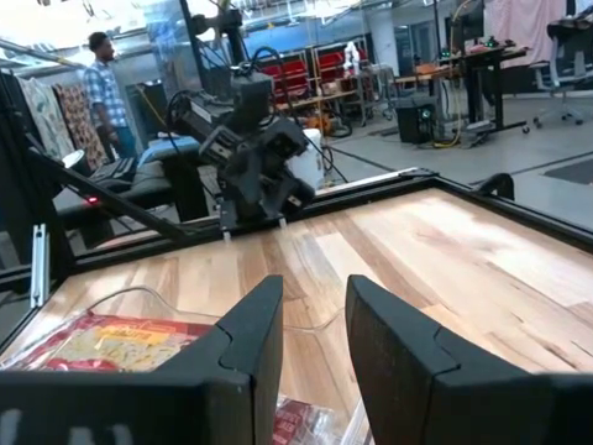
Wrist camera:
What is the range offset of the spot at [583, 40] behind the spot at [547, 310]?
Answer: The range offset of the spot at [583, 40] beyond the spot at [547, 310] is 4.44m.
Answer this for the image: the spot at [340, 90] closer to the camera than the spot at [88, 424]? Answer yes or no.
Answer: no
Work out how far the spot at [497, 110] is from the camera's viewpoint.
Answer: Seen from the camera, the spot at [497, 110] lies at a depth of 4.98m.
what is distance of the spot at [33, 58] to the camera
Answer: The spot at [33, 58] lies at roughly 4.37m from the camera.
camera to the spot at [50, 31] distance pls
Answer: The spot at [50, 31] appears at a camera distance of 4.32m.
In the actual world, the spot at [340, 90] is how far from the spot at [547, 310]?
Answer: The distance separating the spot at [340, 90] and the spot at [547, 310] is roughly 5.60m.
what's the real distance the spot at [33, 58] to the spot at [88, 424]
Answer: The direct distance between the spot at [33, 58] and the spot at [88, 424] works out to 5.56m.
